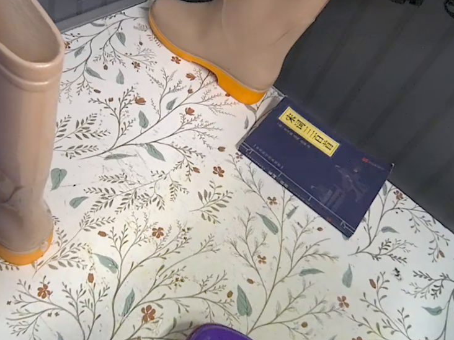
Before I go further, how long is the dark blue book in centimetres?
18.7
